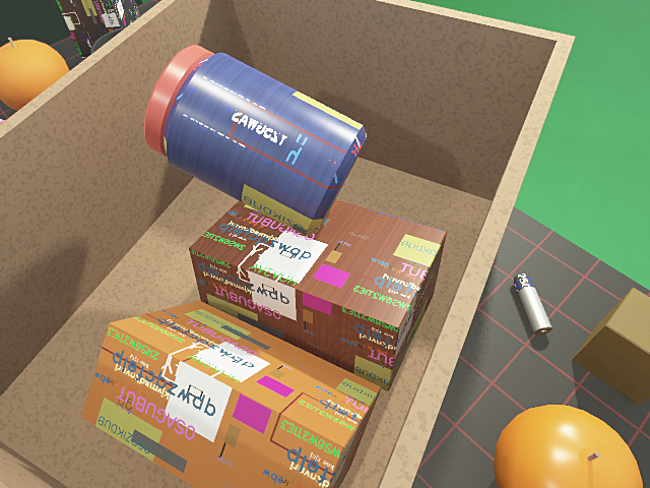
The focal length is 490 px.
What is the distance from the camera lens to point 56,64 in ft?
1.752

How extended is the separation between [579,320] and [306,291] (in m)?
0.240

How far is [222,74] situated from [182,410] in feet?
0.653

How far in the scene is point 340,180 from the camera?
0.302 meters

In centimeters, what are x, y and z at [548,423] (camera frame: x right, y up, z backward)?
(13.1, -10.5, -29.6)

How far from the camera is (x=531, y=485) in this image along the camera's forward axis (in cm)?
28.2

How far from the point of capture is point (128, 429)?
277 millimetres

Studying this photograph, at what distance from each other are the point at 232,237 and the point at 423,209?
20.4 centimetres

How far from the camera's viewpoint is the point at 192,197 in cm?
48.7

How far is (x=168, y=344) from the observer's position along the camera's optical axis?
28.0cm

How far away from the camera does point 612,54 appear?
1920mm

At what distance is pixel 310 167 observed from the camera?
297 millimetres

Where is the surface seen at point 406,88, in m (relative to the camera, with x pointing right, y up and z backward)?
(0.070, 0.134, -0.431)

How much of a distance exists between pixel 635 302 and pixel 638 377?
5.2 centimetres

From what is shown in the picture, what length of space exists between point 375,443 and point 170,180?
297 millimetres

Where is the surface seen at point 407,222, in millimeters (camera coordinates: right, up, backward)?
(61, 16, -369)

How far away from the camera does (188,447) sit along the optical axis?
0.266m

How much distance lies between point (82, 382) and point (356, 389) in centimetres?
21.7
